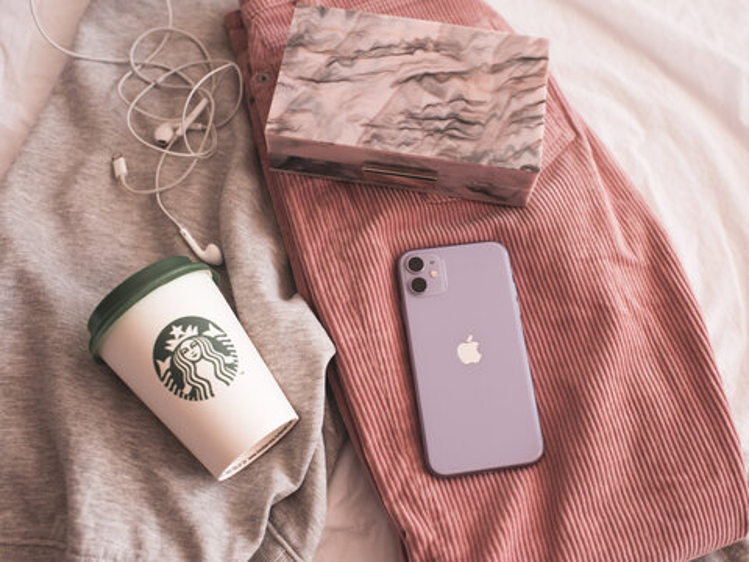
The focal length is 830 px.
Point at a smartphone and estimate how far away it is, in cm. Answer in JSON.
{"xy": [468, 358], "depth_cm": 55.9}
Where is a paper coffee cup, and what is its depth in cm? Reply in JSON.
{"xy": [192, 364], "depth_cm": 49.4}
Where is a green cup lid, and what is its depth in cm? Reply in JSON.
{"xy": [138, 294], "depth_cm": 48.7}
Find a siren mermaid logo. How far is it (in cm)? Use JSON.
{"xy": [194, 358], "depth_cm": 49.6}
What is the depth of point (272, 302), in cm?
55.6
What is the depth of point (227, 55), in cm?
66.4
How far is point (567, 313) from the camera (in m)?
0.571
